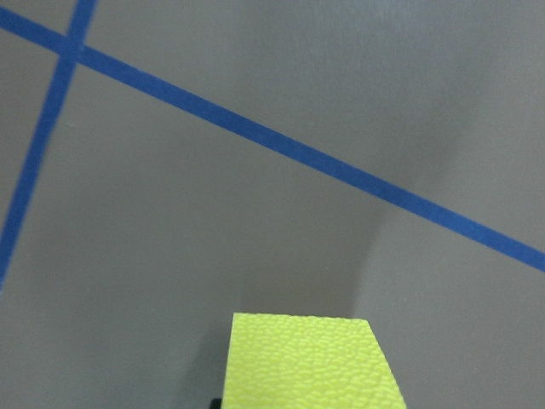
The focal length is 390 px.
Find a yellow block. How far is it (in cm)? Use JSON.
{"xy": [288, 361], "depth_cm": 16.2}
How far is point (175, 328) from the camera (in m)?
0.23
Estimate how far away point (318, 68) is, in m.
0.21
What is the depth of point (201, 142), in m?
0.22
